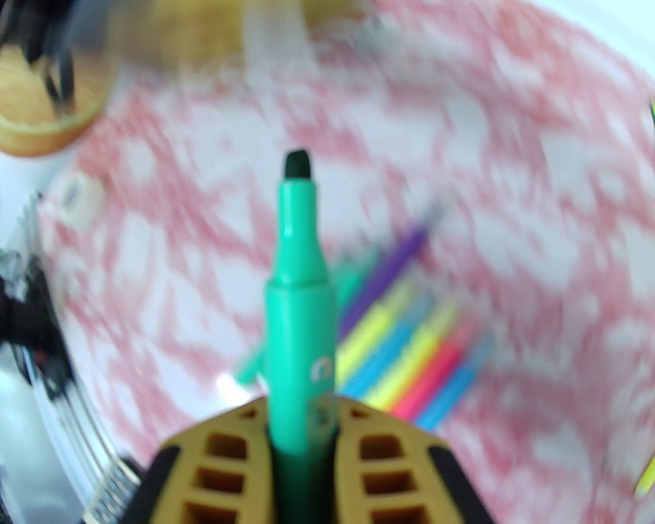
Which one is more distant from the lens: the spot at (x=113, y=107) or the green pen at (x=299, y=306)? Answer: The spot at (x=113, y=107) is farther.
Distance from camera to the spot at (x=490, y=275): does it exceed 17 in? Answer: No
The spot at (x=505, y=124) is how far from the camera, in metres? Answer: It's about 0.227 m away.
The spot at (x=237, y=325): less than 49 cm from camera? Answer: Yes
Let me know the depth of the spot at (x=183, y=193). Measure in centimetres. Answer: The depth is 31.6 cm.
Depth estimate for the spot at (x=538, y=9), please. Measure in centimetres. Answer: About 25.6 cm from the camera.
